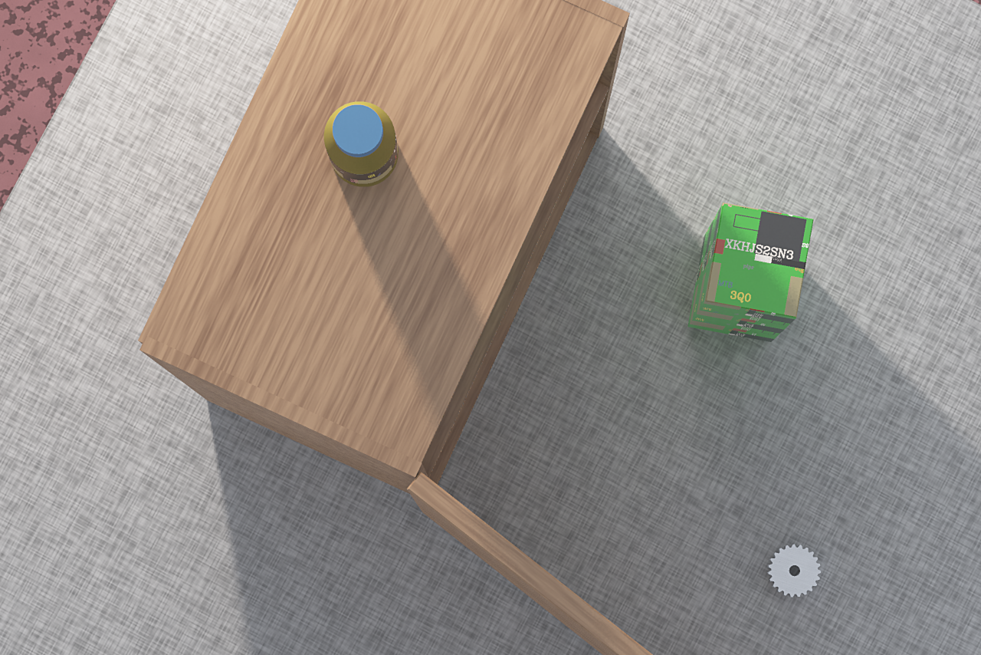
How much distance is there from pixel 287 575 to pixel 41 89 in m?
0.934

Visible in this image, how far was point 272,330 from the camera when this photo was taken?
1.955m

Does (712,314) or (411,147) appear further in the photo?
(712,314)

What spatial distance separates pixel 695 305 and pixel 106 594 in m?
0.505

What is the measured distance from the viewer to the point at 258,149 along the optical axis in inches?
77.36

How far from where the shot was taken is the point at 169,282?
1.957 m

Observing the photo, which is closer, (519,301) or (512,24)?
(512,24)

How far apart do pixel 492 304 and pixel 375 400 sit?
0.095m

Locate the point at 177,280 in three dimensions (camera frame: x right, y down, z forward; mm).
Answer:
(-197, -30, 1958)

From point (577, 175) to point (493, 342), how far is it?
146 millimetres

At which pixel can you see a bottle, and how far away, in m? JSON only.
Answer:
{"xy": [361, 143], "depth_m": 1.868}

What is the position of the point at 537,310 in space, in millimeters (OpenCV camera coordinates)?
(37, -13, 2425)

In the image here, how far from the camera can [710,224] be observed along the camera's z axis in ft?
7.718

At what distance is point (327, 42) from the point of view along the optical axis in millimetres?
1971

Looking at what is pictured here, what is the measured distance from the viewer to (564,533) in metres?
2.409

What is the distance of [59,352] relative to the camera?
2422 mm

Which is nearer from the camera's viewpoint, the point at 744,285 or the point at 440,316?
the point at 440,316

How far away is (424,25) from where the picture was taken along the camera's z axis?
1.972 m
